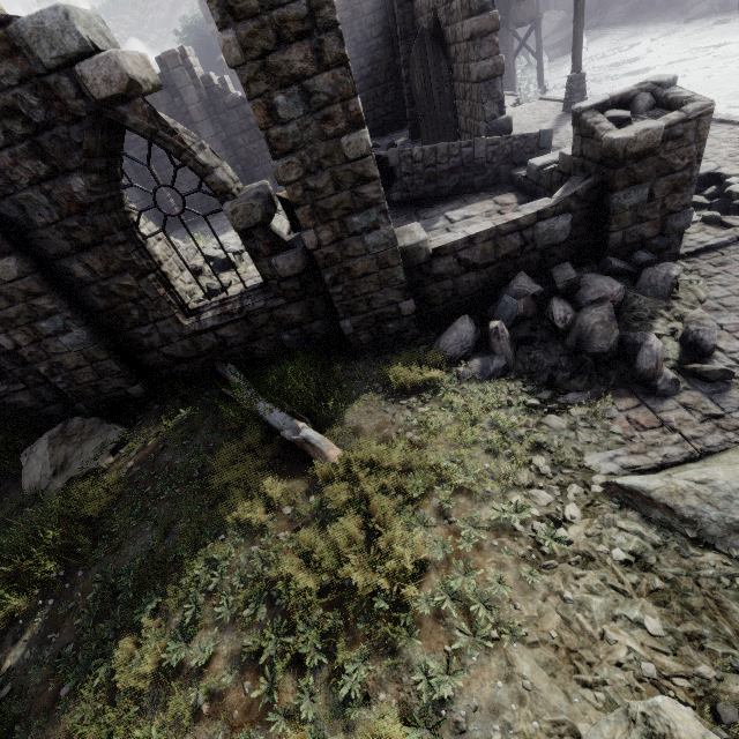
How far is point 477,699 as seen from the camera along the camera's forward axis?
2.88m

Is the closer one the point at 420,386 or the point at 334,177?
the point at 334,177

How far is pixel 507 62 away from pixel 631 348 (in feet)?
105

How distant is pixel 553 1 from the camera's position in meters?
47.9

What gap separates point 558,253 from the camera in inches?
258

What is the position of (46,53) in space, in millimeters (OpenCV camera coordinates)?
(-3722, -3642, 4262)

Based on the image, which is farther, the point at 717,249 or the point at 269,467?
the point at 717,249

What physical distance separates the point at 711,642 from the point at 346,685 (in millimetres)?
2903

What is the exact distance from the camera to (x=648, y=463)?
4.12 m

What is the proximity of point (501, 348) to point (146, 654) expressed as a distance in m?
5.68

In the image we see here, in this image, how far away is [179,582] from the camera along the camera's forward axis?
412 centimetres

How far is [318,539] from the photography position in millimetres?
3990

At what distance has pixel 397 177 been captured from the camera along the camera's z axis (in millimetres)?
10555

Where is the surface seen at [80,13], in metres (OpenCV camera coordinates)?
(-3.33, -4.10, 4.25)

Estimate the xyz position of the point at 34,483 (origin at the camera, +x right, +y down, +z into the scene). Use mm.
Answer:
(-5635, 1911, 6207)

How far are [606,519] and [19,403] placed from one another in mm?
10087

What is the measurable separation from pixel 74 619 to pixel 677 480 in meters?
6.82

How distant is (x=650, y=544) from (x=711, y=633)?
0.73 m

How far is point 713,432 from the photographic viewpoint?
4164 millimetres

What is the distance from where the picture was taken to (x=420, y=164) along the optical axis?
33.9ft

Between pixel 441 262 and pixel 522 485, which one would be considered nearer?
pixel 522 485

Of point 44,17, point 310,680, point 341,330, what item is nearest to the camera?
point 310,680

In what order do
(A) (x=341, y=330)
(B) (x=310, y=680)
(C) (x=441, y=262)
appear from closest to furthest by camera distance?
(B) (x=310, y=680) < (C) (x=441, y=262) < (A) (x=341, y=330)
